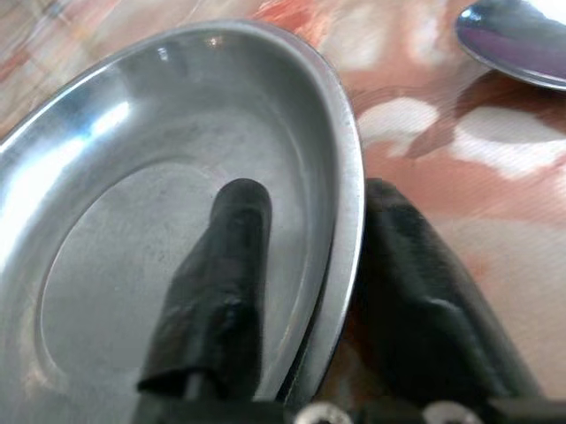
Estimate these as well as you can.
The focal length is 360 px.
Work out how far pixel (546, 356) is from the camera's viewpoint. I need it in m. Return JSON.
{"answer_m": 0.069}

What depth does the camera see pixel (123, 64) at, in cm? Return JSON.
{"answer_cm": 16.7}

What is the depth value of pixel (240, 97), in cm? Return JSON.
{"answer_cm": 14.9}

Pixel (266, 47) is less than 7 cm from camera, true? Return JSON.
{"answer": false}

